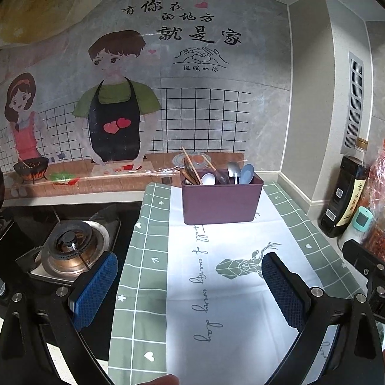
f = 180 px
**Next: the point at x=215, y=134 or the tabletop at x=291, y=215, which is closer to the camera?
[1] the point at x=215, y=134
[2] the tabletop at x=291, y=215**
2

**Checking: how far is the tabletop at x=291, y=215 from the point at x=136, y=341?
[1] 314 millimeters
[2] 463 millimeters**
2

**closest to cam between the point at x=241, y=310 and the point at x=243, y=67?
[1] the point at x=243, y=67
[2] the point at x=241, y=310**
2

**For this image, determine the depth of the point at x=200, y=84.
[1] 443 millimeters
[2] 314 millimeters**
1

